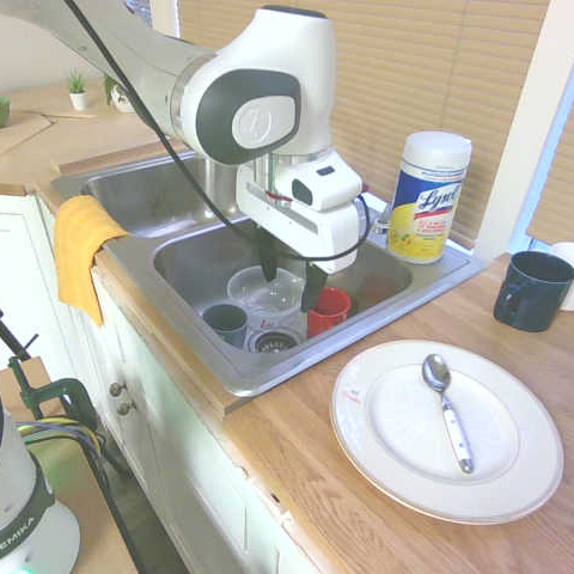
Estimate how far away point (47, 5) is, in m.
0.32
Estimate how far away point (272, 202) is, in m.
0.58
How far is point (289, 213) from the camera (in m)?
0.56
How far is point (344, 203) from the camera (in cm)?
50.4
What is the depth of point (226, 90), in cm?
39.7
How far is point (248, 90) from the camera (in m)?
0.40
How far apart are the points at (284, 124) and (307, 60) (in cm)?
6.5
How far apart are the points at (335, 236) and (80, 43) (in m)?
0.30
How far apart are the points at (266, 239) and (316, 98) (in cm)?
21.9
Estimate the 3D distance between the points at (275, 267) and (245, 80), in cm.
31.6
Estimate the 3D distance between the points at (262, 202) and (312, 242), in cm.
10.0
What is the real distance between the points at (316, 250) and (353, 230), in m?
0.05
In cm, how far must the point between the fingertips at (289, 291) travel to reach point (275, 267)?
4.4
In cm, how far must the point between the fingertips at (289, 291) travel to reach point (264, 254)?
6.3
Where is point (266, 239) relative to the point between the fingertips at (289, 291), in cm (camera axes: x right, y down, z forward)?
-3.4, -7.0, -2.0
